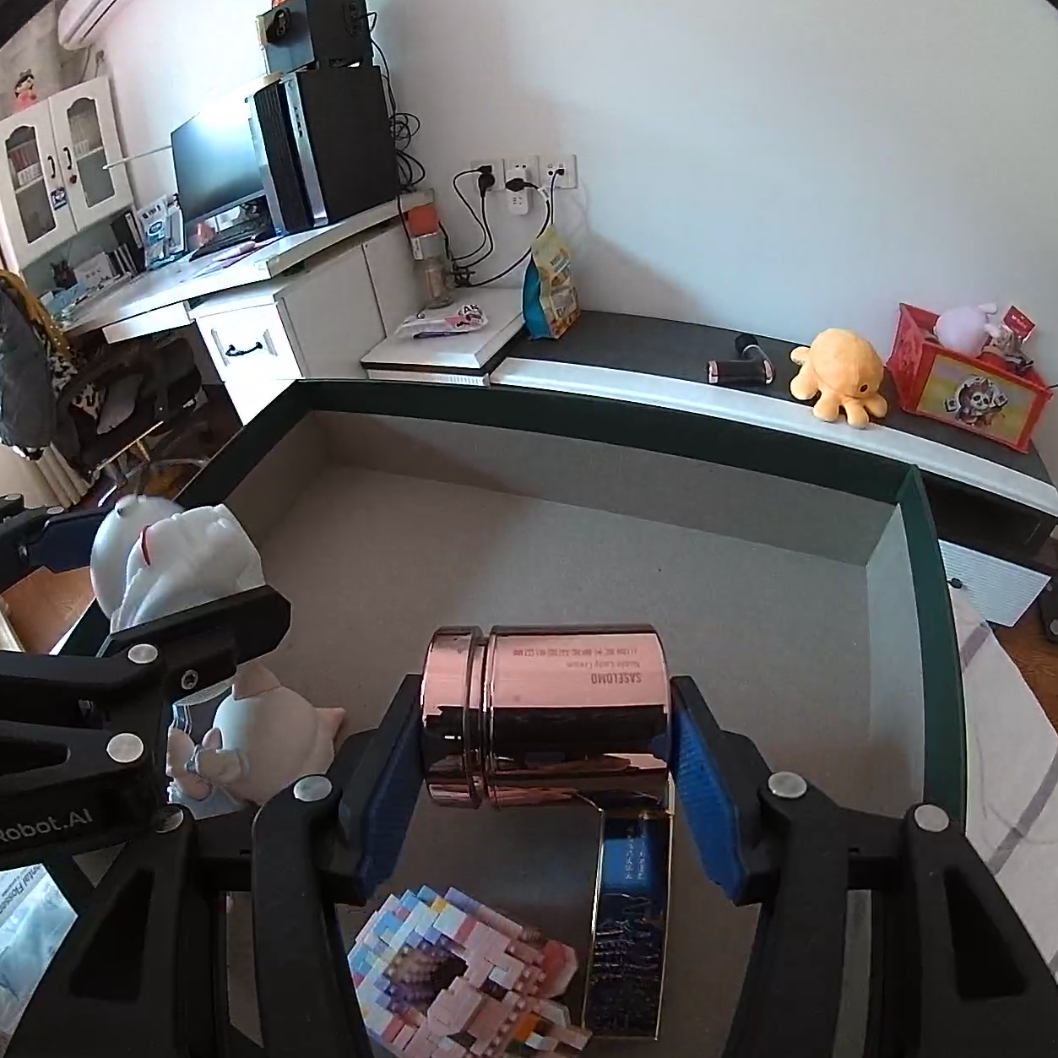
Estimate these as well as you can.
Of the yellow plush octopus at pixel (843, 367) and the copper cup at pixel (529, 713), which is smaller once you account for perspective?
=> the copper cup
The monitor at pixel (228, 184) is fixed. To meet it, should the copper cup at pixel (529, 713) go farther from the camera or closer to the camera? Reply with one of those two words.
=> farther
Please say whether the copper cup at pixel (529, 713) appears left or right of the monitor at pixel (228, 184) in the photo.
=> right
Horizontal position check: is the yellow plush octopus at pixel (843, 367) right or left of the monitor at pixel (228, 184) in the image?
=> right
